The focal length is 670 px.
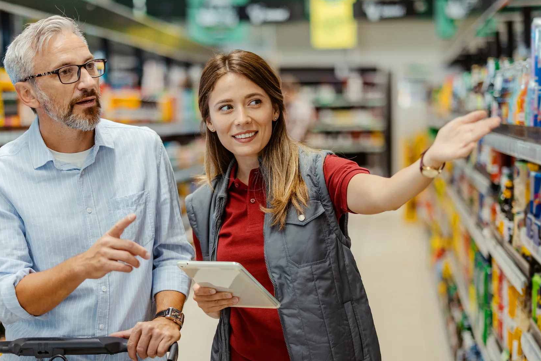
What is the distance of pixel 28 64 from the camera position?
6.07 ft

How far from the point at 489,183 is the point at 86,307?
2.39 metres

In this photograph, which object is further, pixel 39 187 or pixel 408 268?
pixel 408 268

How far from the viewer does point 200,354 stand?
481 centimetres

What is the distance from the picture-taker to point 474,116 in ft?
4.77

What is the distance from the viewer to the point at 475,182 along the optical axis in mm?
3762

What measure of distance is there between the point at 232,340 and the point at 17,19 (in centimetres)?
342

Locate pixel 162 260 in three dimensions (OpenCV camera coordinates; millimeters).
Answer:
(-325, 240, 1995)

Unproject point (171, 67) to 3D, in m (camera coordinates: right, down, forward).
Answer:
(-1.45, -1.65, 9.75)

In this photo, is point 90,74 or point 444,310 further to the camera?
point 444,310

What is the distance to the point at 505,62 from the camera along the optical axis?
3.30 m

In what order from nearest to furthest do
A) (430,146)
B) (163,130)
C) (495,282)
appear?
(430,146) < (495,282) < (163,130)

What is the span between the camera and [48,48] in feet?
6.02

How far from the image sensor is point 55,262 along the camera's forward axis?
72.5 inches

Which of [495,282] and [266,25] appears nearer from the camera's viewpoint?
[495,282]

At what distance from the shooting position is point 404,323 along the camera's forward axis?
553 cm

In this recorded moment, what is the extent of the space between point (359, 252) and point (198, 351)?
3.97 metres

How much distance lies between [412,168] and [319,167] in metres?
0.38

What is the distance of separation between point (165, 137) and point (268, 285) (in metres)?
7.01

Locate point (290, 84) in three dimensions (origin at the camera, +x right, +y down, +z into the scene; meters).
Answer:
(0.31, -1.51, 10.58)

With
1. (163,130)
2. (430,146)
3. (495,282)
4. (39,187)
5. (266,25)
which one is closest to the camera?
(430,146)

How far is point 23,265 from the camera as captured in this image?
1750 millimetres

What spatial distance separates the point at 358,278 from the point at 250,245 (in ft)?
1.03
